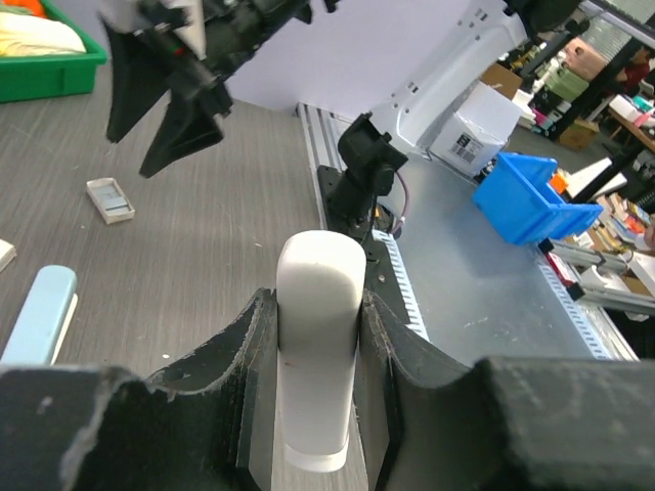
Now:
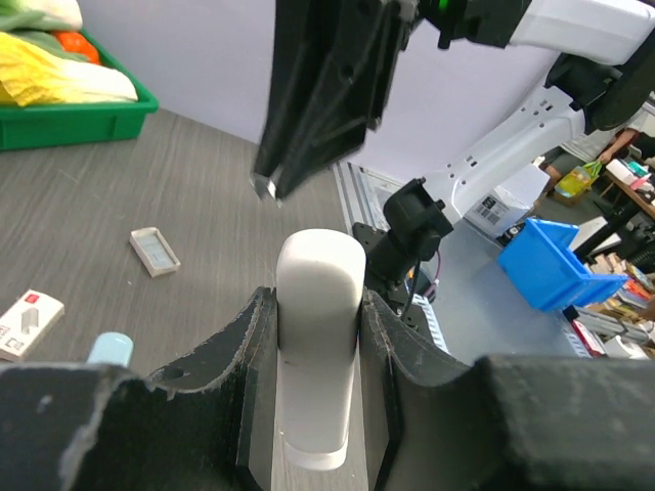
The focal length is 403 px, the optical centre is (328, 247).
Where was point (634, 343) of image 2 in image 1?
[613, 273]
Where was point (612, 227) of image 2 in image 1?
[616, 167]
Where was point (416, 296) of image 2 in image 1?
[379, 232]
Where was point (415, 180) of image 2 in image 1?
[362, 115]
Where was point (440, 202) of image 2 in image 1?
[386, 134]
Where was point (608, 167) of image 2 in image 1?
[612, 105]
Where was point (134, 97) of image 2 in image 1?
[81, 49]
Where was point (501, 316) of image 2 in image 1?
[471, 250]
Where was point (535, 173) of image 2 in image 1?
[505, 104]
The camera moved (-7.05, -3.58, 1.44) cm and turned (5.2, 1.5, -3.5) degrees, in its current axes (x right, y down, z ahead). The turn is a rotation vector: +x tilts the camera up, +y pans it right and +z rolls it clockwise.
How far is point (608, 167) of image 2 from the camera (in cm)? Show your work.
In image 1: (612, 105)
Lens distortion: small
Corrected for the turn = (612, 105) rotated by (-5.2, -1.5, 3.5) degrees = (596, 163)
Shift in x = 596 - 608 = -12 px
Pixels from centre = 596 - 328 = 268 px
Depth = (focal length * move right - pixels from centre * move ahead) / shift = (403 * (-7.05) - 268 * 1.44) / (-12) = (-2841.15 - 385.92) / (-12) = -3227.07 / (-12) = 268.9 cm
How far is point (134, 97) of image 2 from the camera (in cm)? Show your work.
In image 1: (81, 49)
Lens distortion: small
Corrected for the turn = (81, 49) rotated by (-5.2, -1.5, 3.5) degrees = (88, 75)
Shift in x = 88 - 134 = -46 px
Pixels from centre = 88 - 328 = -240 px
Depth = (focal length * move right - pixels from centre * move ahead) / shift = (403 * (-7.05) - (-240) * 1.44) / (-46) = (-2841.15 - (-345.6)) / (-46) = -2495.55 / (-46) = 54.3 cm
